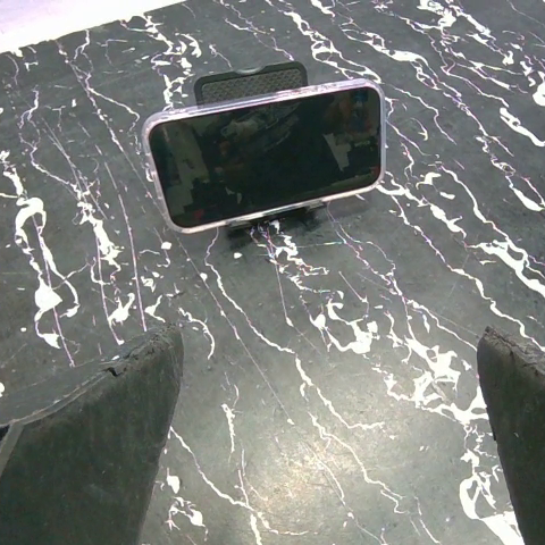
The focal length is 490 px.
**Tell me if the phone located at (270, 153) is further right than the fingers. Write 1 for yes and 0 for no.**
0

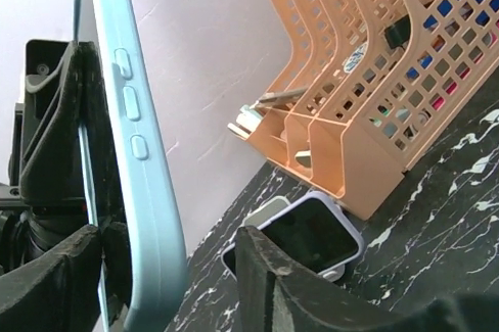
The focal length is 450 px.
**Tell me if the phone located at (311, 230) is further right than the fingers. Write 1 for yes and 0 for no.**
1

